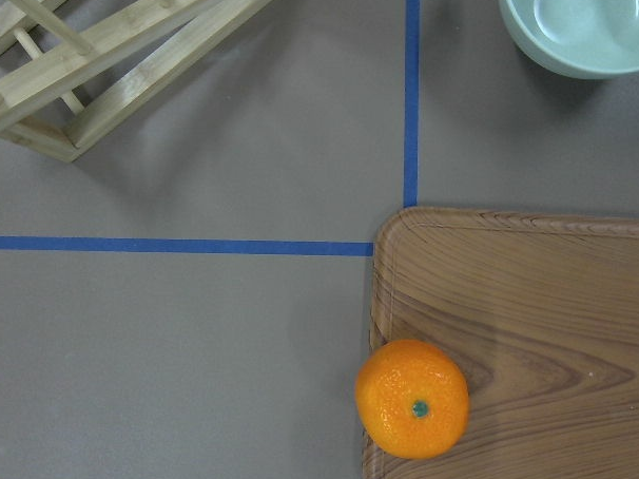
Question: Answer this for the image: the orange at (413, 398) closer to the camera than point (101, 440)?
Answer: yes

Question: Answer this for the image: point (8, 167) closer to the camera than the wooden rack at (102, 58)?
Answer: no

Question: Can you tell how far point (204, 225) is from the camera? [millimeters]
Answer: 361 millimeters

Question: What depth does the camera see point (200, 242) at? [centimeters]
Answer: 36.0 centimeters

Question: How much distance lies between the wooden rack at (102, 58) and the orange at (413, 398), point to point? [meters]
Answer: 0.271 meters

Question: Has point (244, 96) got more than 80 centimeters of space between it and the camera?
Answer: no

